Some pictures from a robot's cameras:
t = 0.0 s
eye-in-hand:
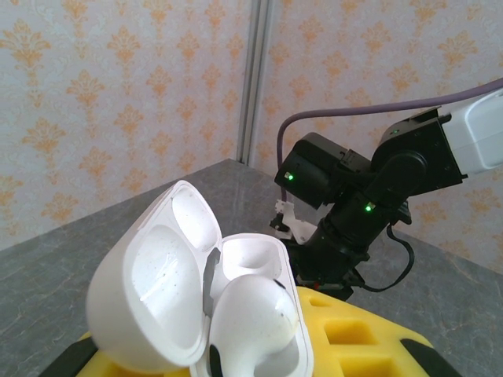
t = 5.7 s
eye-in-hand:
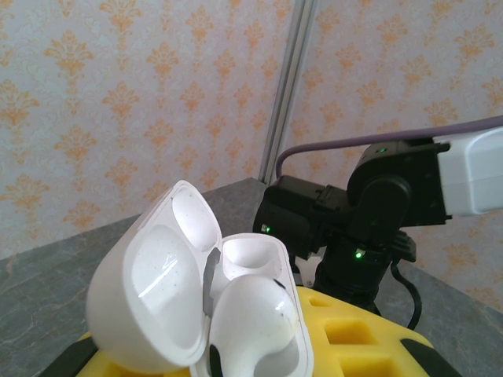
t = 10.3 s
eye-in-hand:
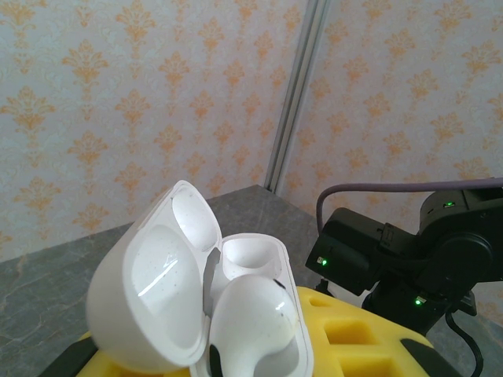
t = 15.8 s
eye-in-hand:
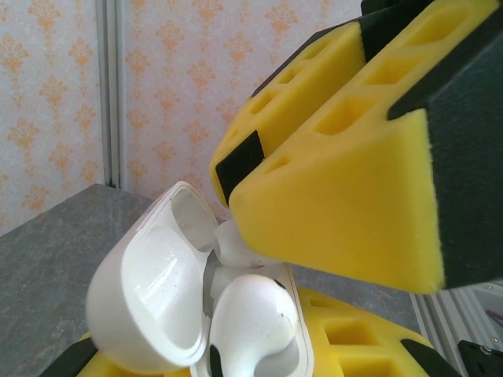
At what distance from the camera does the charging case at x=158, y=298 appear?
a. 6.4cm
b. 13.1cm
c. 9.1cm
a

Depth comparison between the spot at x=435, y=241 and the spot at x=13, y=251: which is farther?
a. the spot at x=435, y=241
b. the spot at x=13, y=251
b

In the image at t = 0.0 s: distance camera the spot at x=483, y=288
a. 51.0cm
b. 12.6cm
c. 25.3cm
a

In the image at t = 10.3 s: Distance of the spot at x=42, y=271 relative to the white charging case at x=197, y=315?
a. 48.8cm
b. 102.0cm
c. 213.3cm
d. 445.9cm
a

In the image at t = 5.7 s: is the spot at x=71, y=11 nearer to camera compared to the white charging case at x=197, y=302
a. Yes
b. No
b

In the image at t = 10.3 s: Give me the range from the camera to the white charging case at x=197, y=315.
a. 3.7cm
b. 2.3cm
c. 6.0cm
c

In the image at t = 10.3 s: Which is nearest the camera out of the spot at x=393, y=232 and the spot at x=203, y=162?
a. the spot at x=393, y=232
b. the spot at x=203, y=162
a

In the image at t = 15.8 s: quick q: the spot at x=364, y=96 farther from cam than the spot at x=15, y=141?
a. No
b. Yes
a

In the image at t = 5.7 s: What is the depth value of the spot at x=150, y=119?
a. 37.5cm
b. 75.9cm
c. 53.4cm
c

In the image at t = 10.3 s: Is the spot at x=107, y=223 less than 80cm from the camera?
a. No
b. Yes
b

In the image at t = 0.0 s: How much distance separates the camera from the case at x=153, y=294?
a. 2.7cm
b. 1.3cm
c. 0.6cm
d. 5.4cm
d

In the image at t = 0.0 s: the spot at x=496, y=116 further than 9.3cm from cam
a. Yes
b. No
a

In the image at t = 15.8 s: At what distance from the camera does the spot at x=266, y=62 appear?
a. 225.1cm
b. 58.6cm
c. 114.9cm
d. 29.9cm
b

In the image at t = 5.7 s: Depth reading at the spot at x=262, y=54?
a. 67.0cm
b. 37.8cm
a

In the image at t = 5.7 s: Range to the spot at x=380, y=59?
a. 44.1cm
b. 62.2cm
b

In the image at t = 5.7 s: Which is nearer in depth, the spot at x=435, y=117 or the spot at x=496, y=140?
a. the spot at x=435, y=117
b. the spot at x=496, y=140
b

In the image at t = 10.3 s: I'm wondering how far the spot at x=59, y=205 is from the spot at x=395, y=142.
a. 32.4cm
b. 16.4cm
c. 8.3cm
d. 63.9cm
d

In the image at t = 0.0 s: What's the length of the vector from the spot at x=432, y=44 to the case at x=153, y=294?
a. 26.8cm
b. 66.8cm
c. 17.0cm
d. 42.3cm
b

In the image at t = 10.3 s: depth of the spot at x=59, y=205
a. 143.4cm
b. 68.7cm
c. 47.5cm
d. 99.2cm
c

